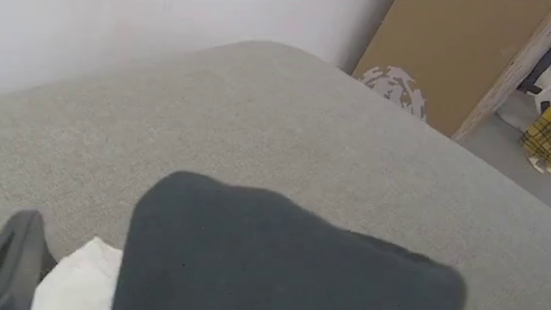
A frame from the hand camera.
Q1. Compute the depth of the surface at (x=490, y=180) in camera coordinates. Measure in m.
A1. 0.572 m, roughly.

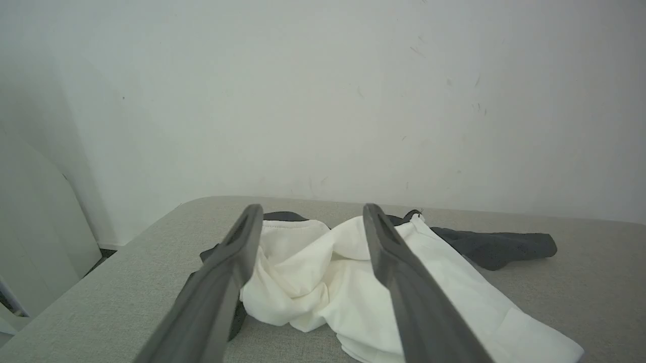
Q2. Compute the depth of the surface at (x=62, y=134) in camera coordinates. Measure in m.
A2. 0.729 m, roughly.

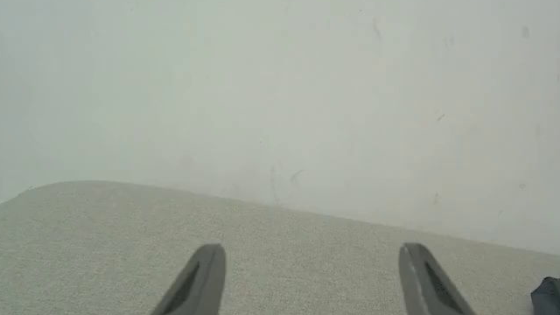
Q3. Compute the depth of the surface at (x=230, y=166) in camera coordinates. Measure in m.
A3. 0.701 m, roughly.

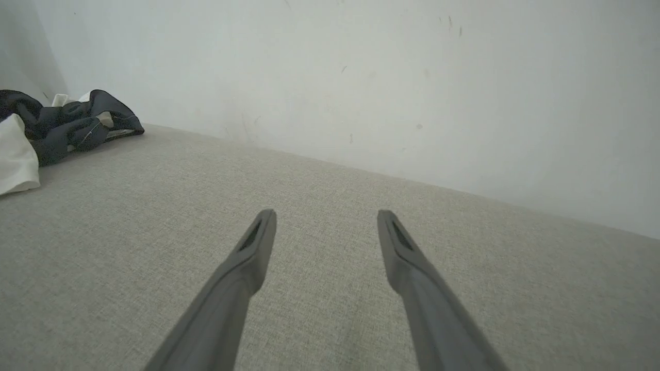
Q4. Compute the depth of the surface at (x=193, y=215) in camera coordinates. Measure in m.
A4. 0.232 m, roughly.

